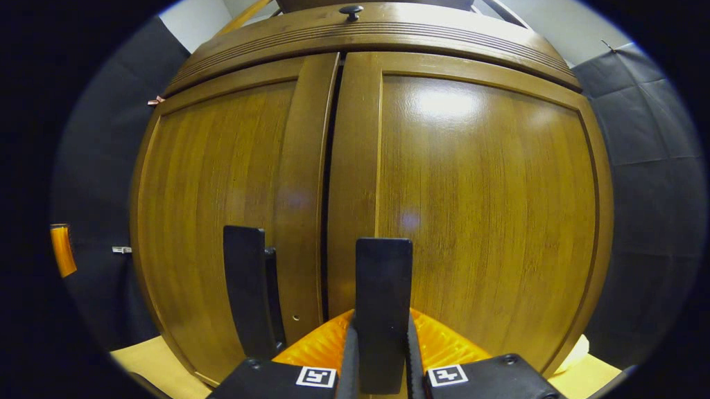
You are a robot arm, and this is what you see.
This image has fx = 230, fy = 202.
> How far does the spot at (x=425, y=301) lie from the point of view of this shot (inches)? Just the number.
5.2
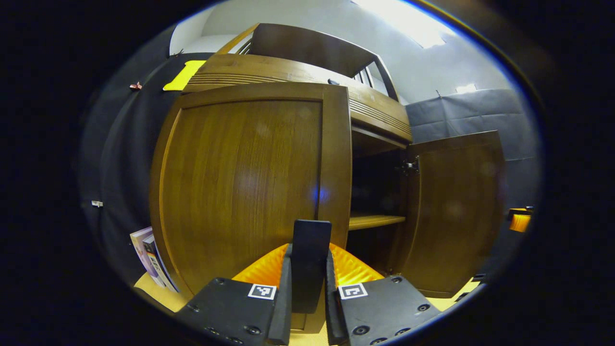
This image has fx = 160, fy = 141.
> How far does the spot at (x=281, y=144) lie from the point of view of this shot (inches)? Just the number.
6.3
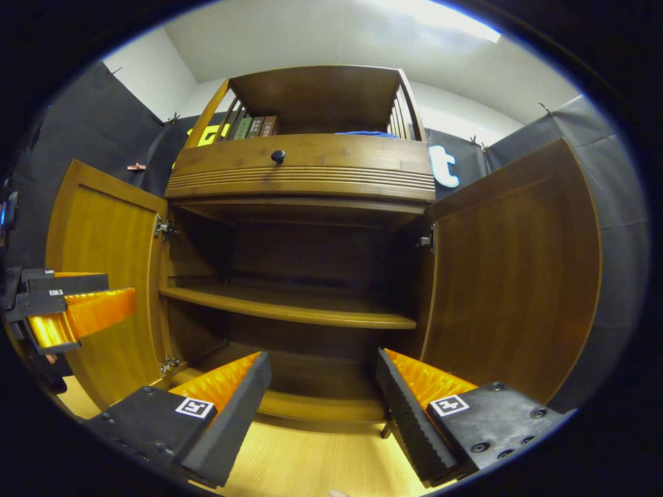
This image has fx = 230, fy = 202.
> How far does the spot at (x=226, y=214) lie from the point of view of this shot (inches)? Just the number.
19.9
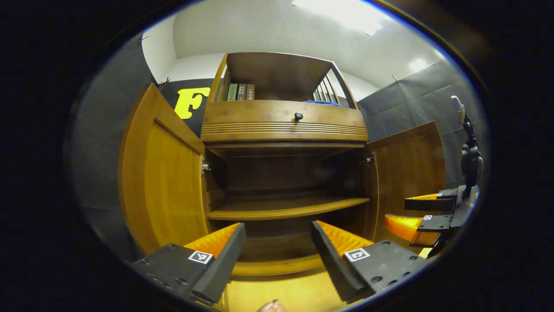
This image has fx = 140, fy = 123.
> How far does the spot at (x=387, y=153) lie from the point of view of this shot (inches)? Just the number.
13.3
